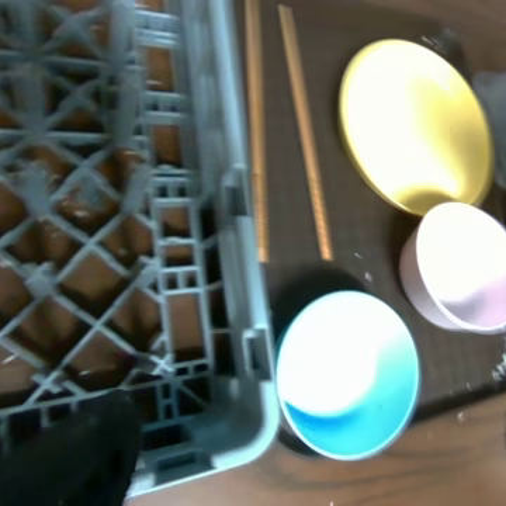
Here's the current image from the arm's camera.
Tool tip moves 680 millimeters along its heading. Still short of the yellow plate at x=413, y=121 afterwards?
No.
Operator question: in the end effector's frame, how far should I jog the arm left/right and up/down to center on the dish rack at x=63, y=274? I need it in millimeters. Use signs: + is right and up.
[-164, -69]
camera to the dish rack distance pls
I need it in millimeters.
294
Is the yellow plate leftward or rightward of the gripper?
right
